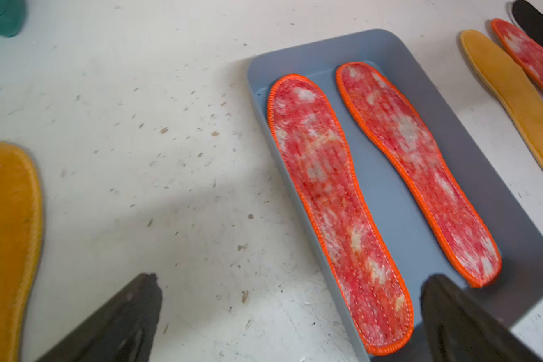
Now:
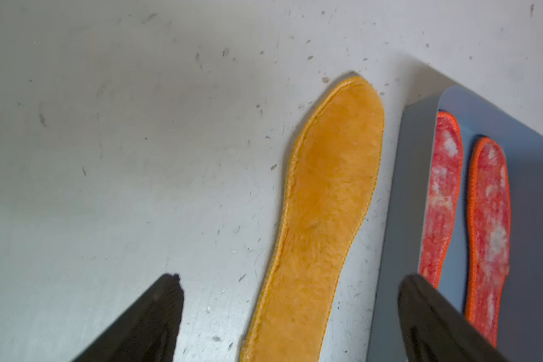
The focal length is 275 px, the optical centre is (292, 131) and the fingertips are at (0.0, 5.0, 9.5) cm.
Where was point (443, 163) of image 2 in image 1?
[308, 111]
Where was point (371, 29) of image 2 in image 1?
[186, 69]
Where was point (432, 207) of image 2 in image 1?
[319, 149]
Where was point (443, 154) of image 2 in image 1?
[304, 105]
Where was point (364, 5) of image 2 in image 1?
[170, 60]
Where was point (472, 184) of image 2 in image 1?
[349, 105]
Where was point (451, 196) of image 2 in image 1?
[331, 129]
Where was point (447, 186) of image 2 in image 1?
[322, 125]
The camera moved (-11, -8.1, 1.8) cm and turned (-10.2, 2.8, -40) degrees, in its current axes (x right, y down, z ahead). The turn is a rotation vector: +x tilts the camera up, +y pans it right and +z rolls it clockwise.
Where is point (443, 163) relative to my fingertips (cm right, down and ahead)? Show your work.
In image 1: (308, 111)
Lens distortion: small
Corrected for the turn = (308, 111) rotated by (10.2, -2.8, 40) degrees = (322, 76)
Shift in x = 322 − 443 = -121 px
Pixels from centre = 322 − 292 = 30 px
Depth = (focal length × move right − pixels from centre × move ahead) ÷ shift = (275 × (-11) − 30 × 1.8) ÷ (-121) = (-3025 − 54) ÷ (-121) = -3079 ÷ (-121) = 25.4 cm
Right of the camera ≈ 14.0 cm
Down from the camera ≈ 2.8 cm
From the fingertips = (right, down, depth) − fingertips = (14.0, 2.8, 25.4) − (0.0, 5.0, 9.5) = (14.0, -2.2, 15.9) cm
Between the fingers? no
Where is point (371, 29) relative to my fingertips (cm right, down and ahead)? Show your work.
In image 1: (186, 69)
Lens distortion: small
Corrected for the turn = (186, 69) rotated by (10.2, -2.8, 40) degrees = (251, -48)
Shift in x = 251 − 371 = -120 px
Pixels from centre = 251 − 292 = -41 px
Depth = (focal length × move right − pixels from centre × move ahead) ÷ shift = (275 × (-11) − (-41) × 1.8) ÷ (-120) = (-3025 − (-73.8)) ÷ (-120) = -2951.2 ÷ (-120) = 24.6 cm
Right of the camera ≈ 7.1 cm
Down from the camera ≈ -8.6 cm
From the fingertips = (right, down, depth) − fingertips = (7.1, -8.6, 24.6) − (0.0, 5.0, 9.5) = (7.1, -13.6, 15.1) cm
Between the fingers? no
